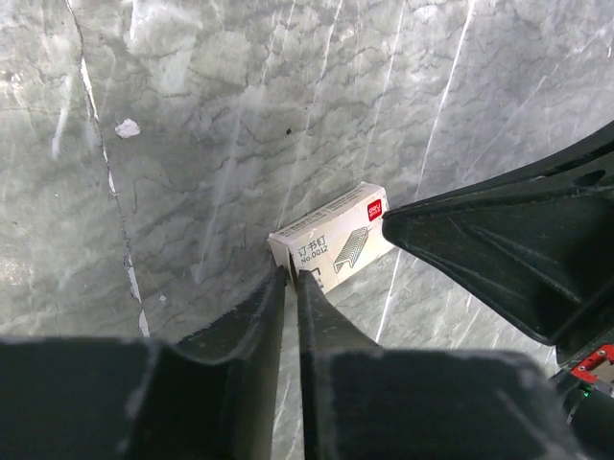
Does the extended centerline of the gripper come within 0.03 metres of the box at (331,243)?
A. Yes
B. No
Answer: A
